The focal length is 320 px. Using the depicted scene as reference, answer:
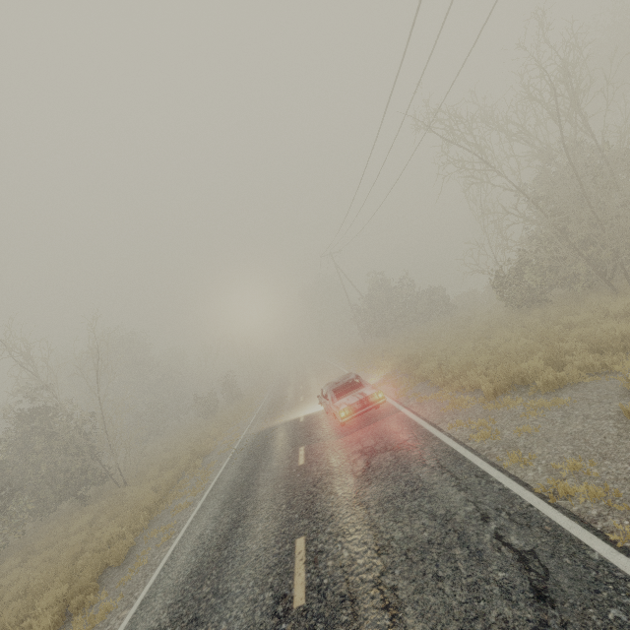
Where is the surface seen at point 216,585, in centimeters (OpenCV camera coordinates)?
(-176, 482, 561)

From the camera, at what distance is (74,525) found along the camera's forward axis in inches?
515

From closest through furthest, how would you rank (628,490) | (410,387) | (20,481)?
(628,490)
(410,387)
(20,481)

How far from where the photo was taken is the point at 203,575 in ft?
20.0

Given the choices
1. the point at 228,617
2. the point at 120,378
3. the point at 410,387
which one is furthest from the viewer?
the point at 120,378

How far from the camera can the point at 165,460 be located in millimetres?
19938

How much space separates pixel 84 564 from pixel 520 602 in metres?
10.7

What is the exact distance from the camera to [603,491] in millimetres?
4383

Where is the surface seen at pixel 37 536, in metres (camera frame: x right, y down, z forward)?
(-13.29, 10.65, 15.11)

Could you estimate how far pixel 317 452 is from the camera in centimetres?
972

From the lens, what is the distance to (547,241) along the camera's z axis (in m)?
15.4

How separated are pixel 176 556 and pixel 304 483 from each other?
132 inches

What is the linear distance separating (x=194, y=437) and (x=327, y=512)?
67.8 feet

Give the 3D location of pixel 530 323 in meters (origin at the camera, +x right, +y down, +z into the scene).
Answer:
(8.90, 0.35, 13.04)

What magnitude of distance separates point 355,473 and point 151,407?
32.6 meters

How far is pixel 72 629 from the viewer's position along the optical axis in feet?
22.0

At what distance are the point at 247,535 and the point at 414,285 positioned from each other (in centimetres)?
2869

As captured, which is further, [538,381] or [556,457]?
[538,381]

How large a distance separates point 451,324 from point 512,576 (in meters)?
19.4

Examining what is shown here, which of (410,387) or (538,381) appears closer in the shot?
(538,381)

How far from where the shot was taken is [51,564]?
10367 mm

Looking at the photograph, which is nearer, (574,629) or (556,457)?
(574,629)
